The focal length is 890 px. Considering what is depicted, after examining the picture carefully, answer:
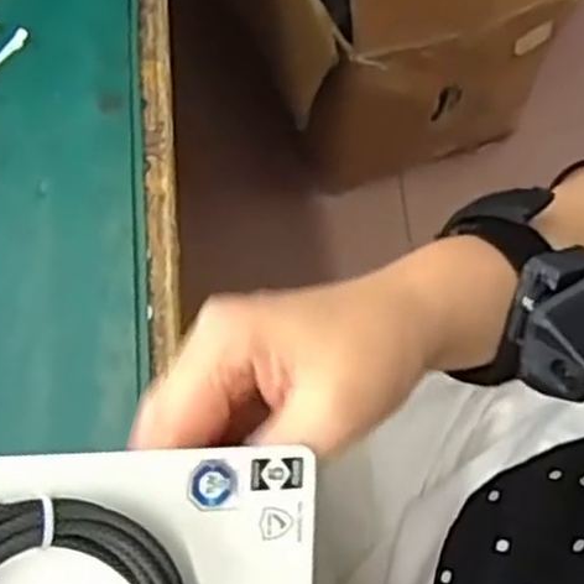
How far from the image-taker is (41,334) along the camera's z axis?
359 mm

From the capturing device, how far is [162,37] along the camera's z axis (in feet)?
1.372

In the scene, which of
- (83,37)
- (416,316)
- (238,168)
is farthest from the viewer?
(238,168)

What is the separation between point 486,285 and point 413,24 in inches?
27.02

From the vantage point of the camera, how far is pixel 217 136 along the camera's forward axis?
46.79 inches

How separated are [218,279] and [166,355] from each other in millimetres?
862

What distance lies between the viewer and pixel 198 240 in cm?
122.0

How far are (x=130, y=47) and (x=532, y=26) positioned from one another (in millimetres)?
726

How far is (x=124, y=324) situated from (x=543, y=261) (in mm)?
165

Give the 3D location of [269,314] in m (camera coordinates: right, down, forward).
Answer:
(-0.008, 0.007, 0.293)

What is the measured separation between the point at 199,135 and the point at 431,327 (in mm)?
914

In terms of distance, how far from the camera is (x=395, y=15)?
0.937 meters

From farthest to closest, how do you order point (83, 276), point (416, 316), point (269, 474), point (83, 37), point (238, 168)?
point (238, 168) > point (83, 37) > point (83, 276) > point (416, 316) > point (269, 474)

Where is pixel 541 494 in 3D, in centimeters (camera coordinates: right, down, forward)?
(11.5, 9.3, 42.7)

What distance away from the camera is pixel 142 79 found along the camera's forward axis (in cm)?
40.8

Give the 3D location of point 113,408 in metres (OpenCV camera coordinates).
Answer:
(-0.071, 0.046, 0.351)

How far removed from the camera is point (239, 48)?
1138 mm

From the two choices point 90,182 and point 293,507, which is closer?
point 293,507

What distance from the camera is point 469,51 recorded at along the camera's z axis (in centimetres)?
100.7

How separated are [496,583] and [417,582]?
0.062 metres

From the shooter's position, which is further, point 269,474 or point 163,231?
point 163,231

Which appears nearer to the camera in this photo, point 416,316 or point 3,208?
point 416,316

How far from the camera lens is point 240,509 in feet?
0.898
